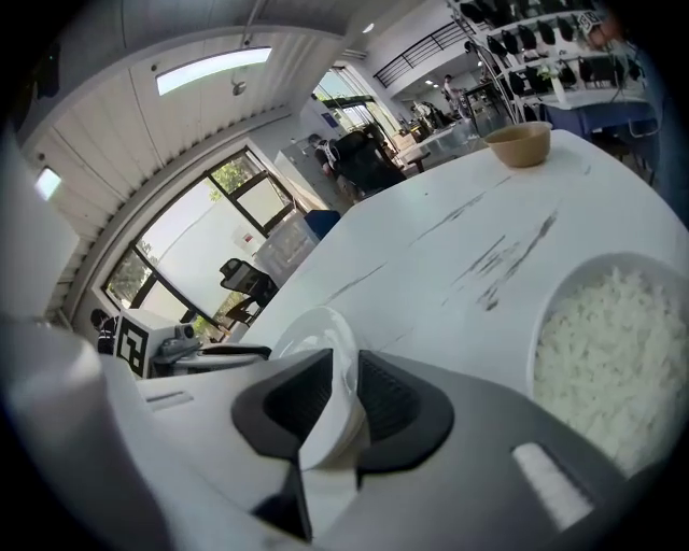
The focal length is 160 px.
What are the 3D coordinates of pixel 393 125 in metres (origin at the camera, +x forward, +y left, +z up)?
(4.878, -1.745, 5.568)

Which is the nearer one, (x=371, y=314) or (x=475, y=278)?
(x=475, y=278)

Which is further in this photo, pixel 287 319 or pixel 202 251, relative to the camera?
pixel 202 251

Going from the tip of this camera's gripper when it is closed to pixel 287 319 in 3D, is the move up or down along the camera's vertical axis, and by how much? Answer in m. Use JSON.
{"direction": "down", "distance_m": 0.040}

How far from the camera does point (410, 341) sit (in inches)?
4.72

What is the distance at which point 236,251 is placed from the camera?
2.425m

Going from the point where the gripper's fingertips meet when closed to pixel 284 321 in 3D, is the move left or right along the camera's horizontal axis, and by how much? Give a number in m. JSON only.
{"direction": "left", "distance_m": 0.115}

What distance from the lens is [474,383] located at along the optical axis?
0.079m

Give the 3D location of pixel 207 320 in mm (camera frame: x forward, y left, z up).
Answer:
(2113, 2312, -822)

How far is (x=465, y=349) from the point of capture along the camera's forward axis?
0.089 meters

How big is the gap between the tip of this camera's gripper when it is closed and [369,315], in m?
0.071

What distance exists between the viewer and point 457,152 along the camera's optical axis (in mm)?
1958

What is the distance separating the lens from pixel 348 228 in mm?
455

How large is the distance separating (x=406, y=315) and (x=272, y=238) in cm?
105.1

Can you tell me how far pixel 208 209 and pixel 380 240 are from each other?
3.169m

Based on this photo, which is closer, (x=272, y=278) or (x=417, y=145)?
(x=272, y=278)

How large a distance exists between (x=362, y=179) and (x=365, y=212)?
104.4 cm

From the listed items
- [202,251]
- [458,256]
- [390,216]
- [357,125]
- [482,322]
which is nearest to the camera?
[482,322]

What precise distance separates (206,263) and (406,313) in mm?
3093

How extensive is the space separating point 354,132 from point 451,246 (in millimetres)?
1587

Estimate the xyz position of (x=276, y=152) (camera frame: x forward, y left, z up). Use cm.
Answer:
(247.2, 133.0, 218.7)

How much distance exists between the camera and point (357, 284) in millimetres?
228

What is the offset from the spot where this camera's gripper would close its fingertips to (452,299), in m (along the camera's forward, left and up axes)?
(0.014, -0.094, 0.028)

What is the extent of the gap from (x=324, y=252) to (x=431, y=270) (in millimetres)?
323

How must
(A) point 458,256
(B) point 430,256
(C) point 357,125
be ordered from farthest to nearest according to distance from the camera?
(C) point 357,125 > (B) point 430,256 > (A) point 458,256

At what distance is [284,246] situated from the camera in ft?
3.329

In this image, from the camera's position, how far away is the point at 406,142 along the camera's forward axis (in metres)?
4.772
